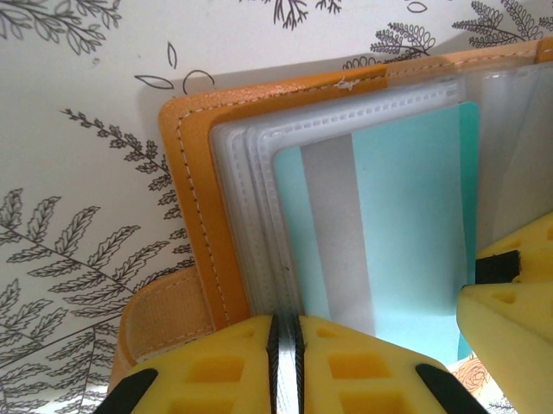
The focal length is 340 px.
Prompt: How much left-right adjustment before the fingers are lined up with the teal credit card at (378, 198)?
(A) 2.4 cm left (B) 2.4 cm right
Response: (B)

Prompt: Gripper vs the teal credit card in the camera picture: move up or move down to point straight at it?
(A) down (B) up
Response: (B)

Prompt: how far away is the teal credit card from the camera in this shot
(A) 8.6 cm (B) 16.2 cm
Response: (A)

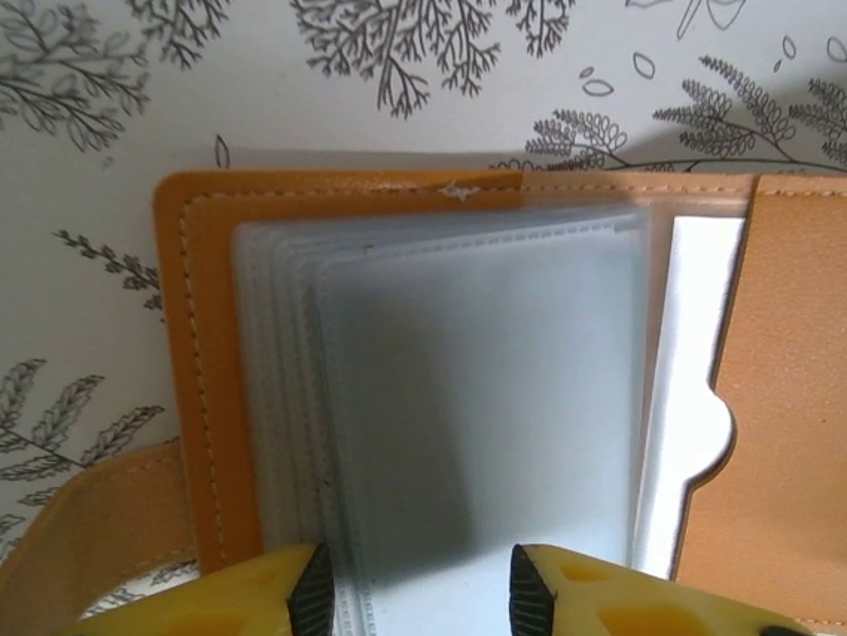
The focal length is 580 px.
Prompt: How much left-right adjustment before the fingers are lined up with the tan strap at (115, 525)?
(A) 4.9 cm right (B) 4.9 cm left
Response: (B)

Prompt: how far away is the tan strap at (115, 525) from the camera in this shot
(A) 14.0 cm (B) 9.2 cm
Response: (B)

